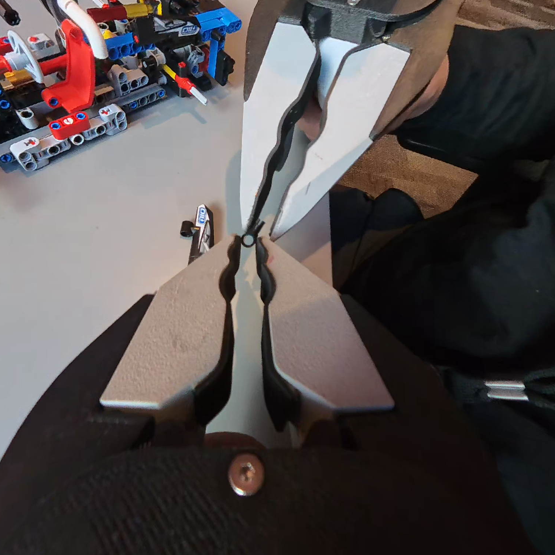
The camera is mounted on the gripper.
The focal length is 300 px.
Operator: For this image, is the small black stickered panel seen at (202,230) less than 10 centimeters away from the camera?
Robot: no
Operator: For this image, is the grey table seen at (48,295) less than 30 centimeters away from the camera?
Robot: yes
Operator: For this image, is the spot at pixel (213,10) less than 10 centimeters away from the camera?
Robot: no
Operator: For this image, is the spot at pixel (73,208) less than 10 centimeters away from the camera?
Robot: no
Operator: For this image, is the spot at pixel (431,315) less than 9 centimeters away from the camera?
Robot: no
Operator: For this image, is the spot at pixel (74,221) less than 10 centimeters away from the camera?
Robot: no
